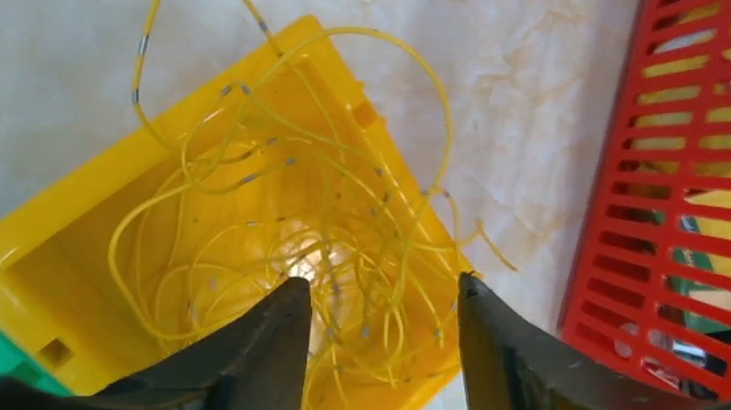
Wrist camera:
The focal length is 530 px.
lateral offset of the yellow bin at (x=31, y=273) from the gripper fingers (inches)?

3.7 left

